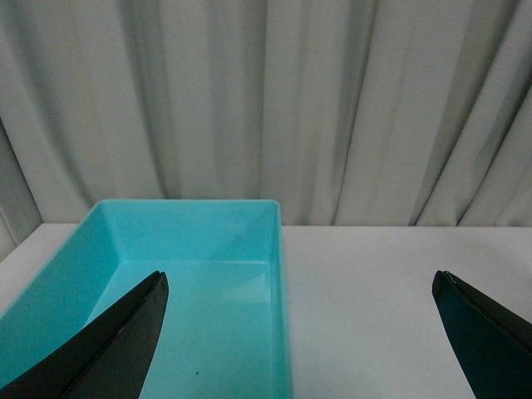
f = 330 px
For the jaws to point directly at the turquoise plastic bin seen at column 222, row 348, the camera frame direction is down.
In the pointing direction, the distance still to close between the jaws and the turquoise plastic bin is sixteen centimetres.
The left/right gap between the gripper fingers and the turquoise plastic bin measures six centimetres to the left.
